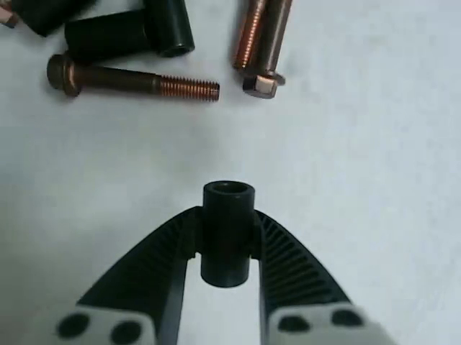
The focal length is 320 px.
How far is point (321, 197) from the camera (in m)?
0.162
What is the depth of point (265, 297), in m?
0.086
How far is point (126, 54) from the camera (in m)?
0.145
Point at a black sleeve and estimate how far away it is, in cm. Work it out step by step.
Location: (227, 234)
Edges: (225, 287), (231, 181)
Size in the image = √((231 - 225)² + (287 - 181)²) = 106 px
Real size ≈ 4.2 cm
Depth = focal length · real size / size in the image = 320 · 4.2 / 106 = 12.7 cm
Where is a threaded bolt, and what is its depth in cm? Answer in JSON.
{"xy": [132, 79], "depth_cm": 14.5}
